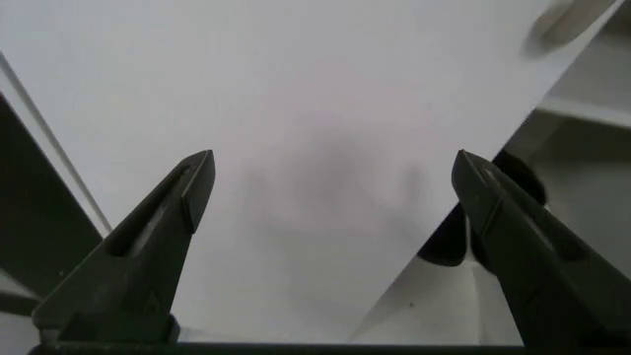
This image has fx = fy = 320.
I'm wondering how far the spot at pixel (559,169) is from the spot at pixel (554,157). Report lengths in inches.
0.7 inches.
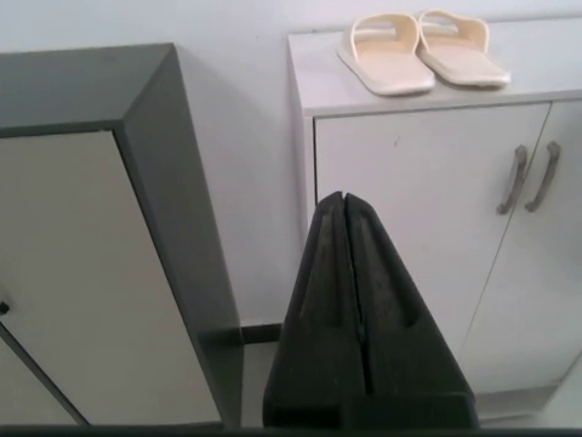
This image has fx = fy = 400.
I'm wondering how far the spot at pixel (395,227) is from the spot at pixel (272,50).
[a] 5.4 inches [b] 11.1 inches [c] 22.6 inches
b
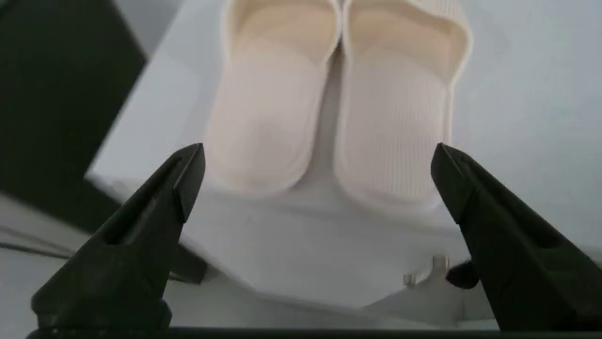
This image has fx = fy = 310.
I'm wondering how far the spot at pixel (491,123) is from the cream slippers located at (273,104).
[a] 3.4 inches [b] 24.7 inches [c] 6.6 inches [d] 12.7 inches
c
